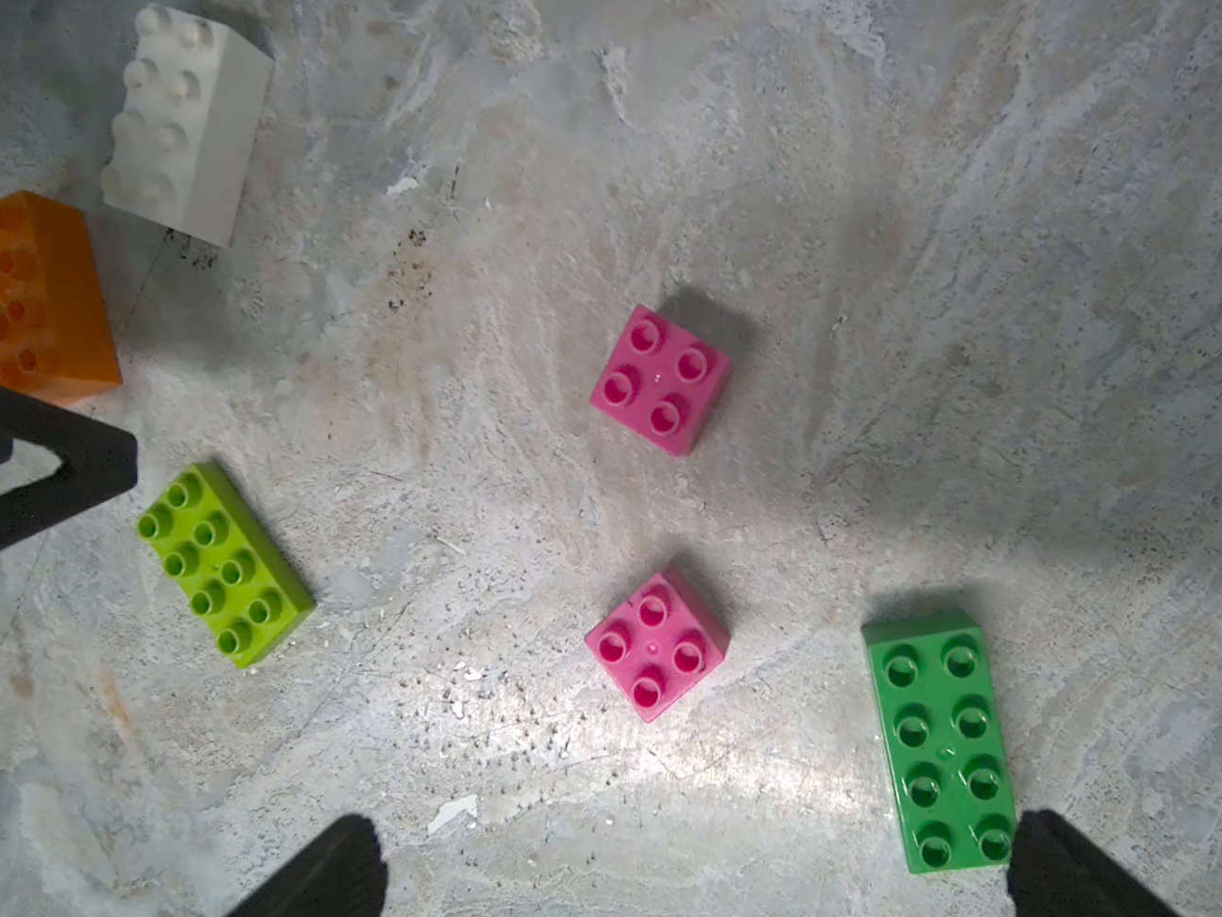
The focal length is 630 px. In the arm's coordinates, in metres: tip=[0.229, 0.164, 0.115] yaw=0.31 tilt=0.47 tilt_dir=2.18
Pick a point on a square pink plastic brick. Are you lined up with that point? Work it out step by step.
Square pink plastic brick: pixel (661, 638)
Spot straight below the gripper: (740, 650)
Offset right in the picture ~ -0.023 m
Offset up in the picture ~ 0.007 m
Picture right, in the arm's axes = (cos(yaw), sin(yaw)) = (cos(0.31), sin(0.31)) = (0.952, 0.305)
Picture up, in the arm's axes = (-sin(yaw), cos(yaw)) = (-0.305, 0.952)
Move = offset right * picture right + offset up * picture up = -0.023 * (0.952, 0.305) + 0.007 * (-0.305, 0.952) = (-0.024, 0.000) m
New position = tip + move = (0.229, 0.164) + (-0.024, 0.000) = (0.205, 0.164) m
Length of the move = sqrt((-0.024)**2 + 0.000**2) = 0.024 m
Lined up (within 0.02 m)? 0.024 >= 0.02, so no
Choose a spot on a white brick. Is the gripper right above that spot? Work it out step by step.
White brick: pixel (197, 75)
Spot straight below the gripper: (740, 650)
Offset right in the picture ~ -0.178 m
Offset up in the picture ~ 0.172 m
Picture right, in the arm's axes = (cos(yaw), sin(yaw)) = (cos(0.31), sin(0.31)) = (0.952, 0.305)
Picture up, in the arm's axes = (-sin(yaw), cos(yaw)) = (-0.305, 0.952)
Move = offset right * picture right + offset up * picture up = -0.178 * (0.952, 0.305) + 0.172 * (-0.305, 0.952) = (-0.222, 0.109) m
New position = tip + move = (0.229, 0.164) + (-0.222, 0.109) = (0.007, 0.273) m
Length of the move = sqrt((-0.222)**2 + 0.109**2) = 0.247 m
Lined up (within 0.02 m)? 0.247 >= 0.02, so no
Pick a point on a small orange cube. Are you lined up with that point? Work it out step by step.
Small orange cube: pixel (28, 278)
Spot straight below the gripper: (740, 650)
Offset right in the picture ~ -0.245 m
Offset up in the picture ~ 0.113 m
Picture right, in the arm's axes = (cos(yaw), sin(yaw)) = (cos(0.31), sin(0.31)) = (0.952, 0.305)
Picture up, in the arm's axes = (-sin(yaw), cos(yaw)) = (-0.305, 0.952)
Move = offset right * picture right + offset up * picture up = -0.245 * (0.952, 0.305) + 0.113 * (-0.305, 0.952) = (-0.268, 0.033) m
New position = tip + move = (0.229, 0.164) + (-0.268, 0.033) = (-0.039, 0.197) m
Length of the move = sqrt((-0.268)**2 + 0.033**2) = 0.270 m
Lined up (within 0.02 m)? 0.270 >= 0.02, so no
